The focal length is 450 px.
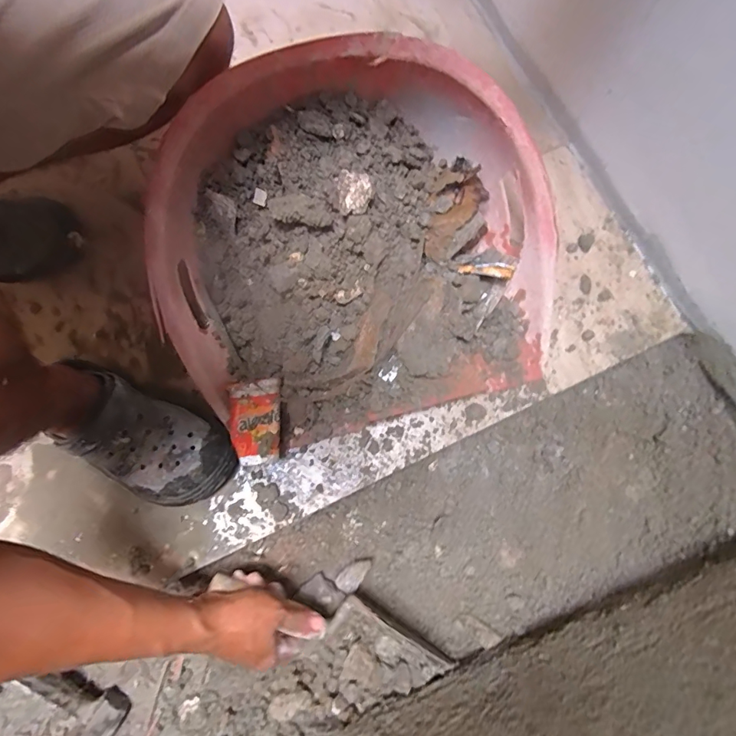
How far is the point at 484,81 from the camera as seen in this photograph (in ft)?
1.524

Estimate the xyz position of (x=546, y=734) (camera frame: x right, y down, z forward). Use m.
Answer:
(0.140, 0.289, 0.372)

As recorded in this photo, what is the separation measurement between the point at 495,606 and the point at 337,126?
0.591m

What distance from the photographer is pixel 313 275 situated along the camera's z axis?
0.469 meters

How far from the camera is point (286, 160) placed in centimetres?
46.5

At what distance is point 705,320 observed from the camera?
21.91 inches

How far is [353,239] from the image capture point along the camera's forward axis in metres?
0.477

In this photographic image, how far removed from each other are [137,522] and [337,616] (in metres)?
0.254

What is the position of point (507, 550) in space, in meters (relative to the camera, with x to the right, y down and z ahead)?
(0.175, 0.229, 0.584)

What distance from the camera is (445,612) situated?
0.575 meters

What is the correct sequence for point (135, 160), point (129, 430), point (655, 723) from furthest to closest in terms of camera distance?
1. point (135, 160)
2. point (129, 430)
3. point (655, 723)

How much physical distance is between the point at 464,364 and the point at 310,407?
193 millimetres

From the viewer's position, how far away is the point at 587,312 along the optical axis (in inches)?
23.20

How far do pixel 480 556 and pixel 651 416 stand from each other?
0.289 m

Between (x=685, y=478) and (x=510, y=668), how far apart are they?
320mm

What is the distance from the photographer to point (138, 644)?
0.368 m

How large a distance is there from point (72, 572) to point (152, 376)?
0.263 meters

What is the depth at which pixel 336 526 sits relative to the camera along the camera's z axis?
0.579 m

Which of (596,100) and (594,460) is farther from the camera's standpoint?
(594,460)

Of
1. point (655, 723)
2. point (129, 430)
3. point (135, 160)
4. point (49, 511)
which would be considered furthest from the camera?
point (135, 160)

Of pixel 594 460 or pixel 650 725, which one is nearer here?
pixel 650 725

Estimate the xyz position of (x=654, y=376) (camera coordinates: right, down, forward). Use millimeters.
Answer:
(381, 11, 618)

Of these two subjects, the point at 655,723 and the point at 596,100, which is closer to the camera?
the point at 655,723
